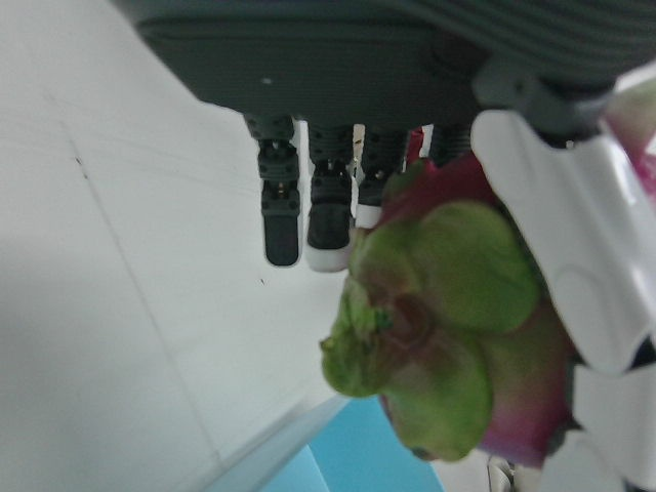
Of the spot at (132, 380) and the spot at (503, 377), which one is farther from the camera? Answer: the spot at (132, 380)
What's the distance to the fruit at pixel (441, 338) from the camera position? Answer: 9.8 centimeters
How far is the spot at (503, 377) to the fruit at pixel (441, 338)? Answer: 1.4 centimeters
From the camera, how far is the spot at (182, 382)? Answer: 35.9 centimeters
Are the camera and the spot at (511, 208) separated by more than 10 centimeters? Return a boolean. Answer: false
Depth reading at the spot at (22, 417)? Answer: 24.4 centimeters
